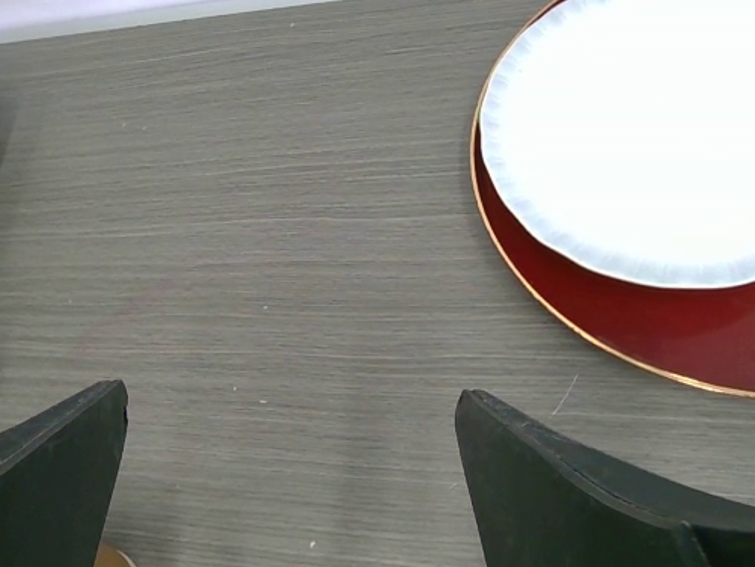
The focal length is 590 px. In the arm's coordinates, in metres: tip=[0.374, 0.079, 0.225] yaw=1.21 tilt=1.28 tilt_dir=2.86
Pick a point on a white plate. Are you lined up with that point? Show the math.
White plate: pixel (630, 107)
Going straight down, the gripper lands at: (388, 502)
Error right in the image ≈ 0.162 m
Error up in the image ≈ 0.224 m
Image right, in the arm's axes = (cos(yaw), sin(yaw)) = (cos(1.21), sin(1.21)) = (0.353, 0.936)
Image up, in the arm's axes = (-sin(yaw), cos(yaw)) = (-0.936, 0.353)
Move = error right * image right + error up * image up = 0.162 * (0.353, 0.936) + 0.224 * (-0.936, 0.353) = (-0.152, 0.231) m
New position = tip + move = (0.374, 0.079) + (-0.152, 0.231) = (0.222, 0.310) m
Distance to move = sqrt((-0.152)^2 + 0.231^2) = 0.277 m
Lined up (within 0.02 m)? 0.277 >= 0.02, so no
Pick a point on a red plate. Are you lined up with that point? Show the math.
Red plate: pixel (707, 340)
Going straight down, the gripper lands at: (388, 502)
Error right in the image ≈ 0.174 m
Error up in the image ≈ 0.075 m
Image right, in the arm's axes = (cos(yaw), sin(yaw)) = (cos(1.21), sin(1.21)) = (0.353, 0.936)
Image up, in the arm's axes = (-sin(yaw), cos(yaw)) = (-0.936, 0.353)
Move = error right * image right + error up * image up = 0.174 * (0.353, 0.936) + 0.075 * (-0.936, 0.353) = (-0.009, 0.189) m
New position = tip + move = (0.374, 0.079) + (-0.009, 0.189) = (0.365, 0.268) m
Distance to move = sqrt((-0.009)^2 + 0.189^2) = 0.189 m
Lined up (within 0.02 m)? 0.189 >= 0.02, so no
